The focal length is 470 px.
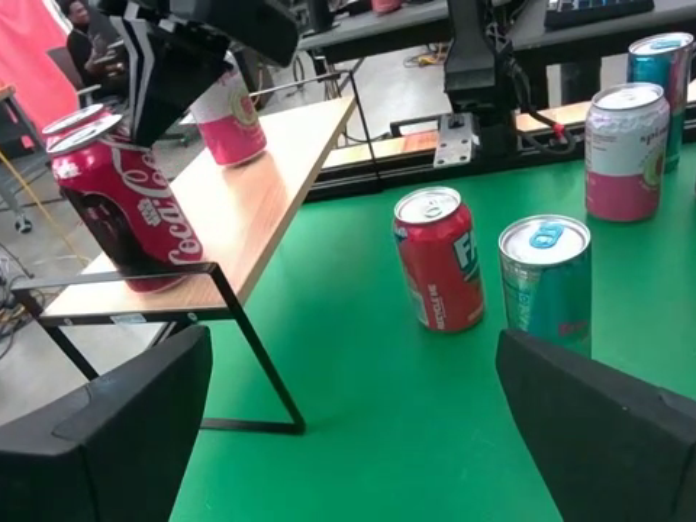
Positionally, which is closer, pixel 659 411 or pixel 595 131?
pixel 659 411

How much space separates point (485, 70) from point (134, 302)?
46.5 centimetres

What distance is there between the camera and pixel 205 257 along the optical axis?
0.37 meters

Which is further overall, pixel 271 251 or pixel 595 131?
pixel 595 131

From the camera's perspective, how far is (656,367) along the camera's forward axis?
14.21 inches

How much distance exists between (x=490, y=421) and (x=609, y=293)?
169 mm

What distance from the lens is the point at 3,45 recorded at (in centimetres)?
442.7

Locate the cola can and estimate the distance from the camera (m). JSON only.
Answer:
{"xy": [128, 196], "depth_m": 0.296}

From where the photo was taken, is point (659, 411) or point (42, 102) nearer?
point (659, 411)

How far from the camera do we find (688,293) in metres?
0.41

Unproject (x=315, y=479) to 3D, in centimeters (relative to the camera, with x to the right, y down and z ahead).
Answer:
(-2.6, 16.8, 35.7)

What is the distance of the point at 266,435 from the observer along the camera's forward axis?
1.321 feet

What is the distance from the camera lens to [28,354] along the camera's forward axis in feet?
7.33

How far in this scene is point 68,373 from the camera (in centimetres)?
201.2

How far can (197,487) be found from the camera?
0.38 meters

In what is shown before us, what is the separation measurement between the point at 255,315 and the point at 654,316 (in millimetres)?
387

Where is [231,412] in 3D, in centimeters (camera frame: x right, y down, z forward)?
(-11.1, 14.3, 43.5)

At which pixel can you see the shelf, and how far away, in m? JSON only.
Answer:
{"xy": [225, 196], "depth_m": 0.463}

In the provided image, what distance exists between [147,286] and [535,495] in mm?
307
